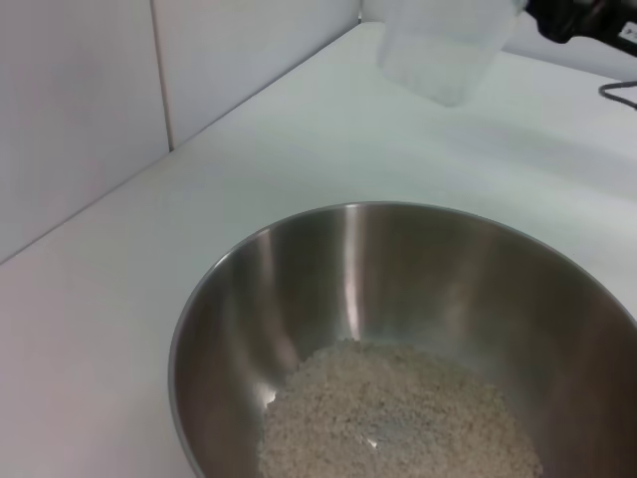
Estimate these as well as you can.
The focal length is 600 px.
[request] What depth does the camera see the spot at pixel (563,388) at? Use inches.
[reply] 12.8 inches
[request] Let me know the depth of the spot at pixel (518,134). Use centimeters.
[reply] 59.1 centimeters
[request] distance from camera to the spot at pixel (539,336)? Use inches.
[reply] 13.4 inches
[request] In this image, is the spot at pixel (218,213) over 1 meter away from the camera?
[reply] no
